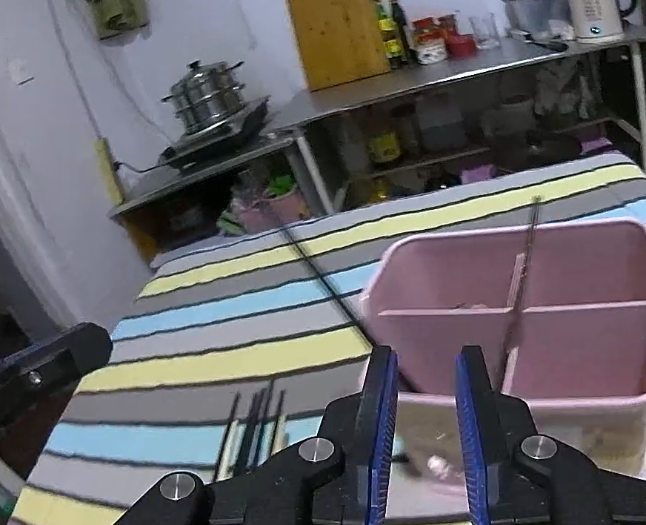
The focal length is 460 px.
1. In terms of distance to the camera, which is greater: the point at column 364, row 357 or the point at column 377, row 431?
The point at column 364, row 357.
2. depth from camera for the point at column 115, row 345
2.0 feet.
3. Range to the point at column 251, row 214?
4.6 feet.
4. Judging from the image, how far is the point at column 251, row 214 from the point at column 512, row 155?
2.7 feet.
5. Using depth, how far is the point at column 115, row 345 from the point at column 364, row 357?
1.3 feet.
